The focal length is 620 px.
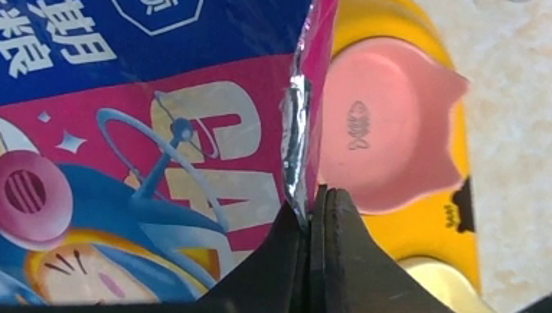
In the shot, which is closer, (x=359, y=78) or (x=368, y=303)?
(x=368, y=303)

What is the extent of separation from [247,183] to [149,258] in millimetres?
38

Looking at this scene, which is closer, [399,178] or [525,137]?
[399,178]

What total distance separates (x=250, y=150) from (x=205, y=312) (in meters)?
0.105

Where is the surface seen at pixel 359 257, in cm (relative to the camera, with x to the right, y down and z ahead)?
(1.4, 1.6, 10.1)

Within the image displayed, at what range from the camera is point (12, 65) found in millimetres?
149

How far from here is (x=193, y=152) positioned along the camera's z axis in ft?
0.479

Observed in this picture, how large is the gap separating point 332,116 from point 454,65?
0.138 meters

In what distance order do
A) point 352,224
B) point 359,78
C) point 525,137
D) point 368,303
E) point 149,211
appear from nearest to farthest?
point 368,303 < point 352,224 < point 149,211 < point 359,78 < point 525,137

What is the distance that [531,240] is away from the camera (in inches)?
23.39

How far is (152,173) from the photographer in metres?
0.153

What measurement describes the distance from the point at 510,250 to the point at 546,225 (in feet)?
0.167

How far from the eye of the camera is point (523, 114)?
0.565 metres

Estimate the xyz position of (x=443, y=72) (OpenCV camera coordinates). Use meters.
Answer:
(0.124, -0.062, 0.452)

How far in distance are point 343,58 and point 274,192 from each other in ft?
0.962

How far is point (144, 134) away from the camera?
0.148 meters

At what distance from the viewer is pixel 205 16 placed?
0.128 metres

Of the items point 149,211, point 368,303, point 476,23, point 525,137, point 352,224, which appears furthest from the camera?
point 525,137

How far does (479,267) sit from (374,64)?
233 mm

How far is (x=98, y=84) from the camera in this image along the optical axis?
0.145 meters

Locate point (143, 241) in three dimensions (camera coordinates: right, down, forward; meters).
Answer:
(-0.033, 0.021, 0.163)

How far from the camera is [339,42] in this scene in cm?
42.4

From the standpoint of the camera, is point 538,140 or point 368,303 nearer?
point 368,303
